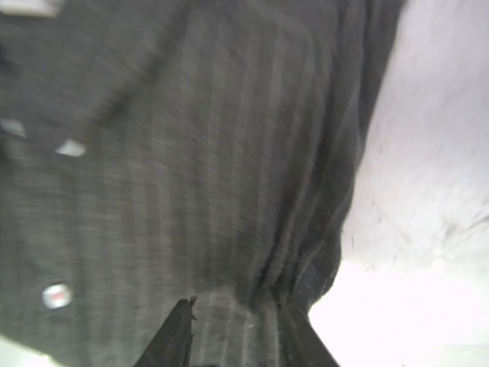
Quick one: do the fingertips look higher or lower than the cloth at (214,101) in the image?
lower

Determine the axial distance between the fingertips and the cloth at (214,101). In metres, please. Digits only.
0.04

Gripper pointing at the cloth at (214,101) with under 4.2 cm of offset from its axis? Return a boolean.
false

